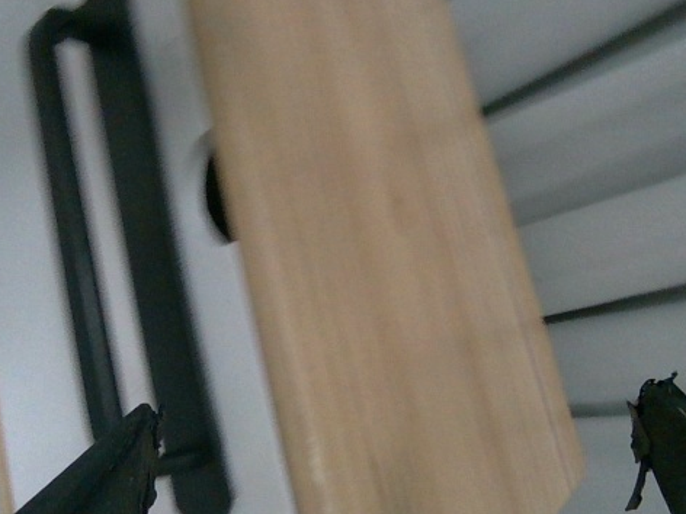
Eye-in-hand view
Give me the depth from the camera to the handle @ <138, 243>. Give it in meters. 0.201 meters.
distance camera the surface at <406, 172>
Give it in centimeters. 29.2 centimeters.
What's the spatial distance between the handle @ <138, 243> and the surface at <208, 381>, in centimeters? 5.4 centimeters.
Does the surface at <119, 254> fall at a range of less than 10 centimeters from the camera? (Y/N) N.
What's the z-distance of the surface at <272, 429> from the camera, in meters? 0.175 meters.
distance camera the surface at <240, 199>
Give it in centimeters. 18.5 centimeters.
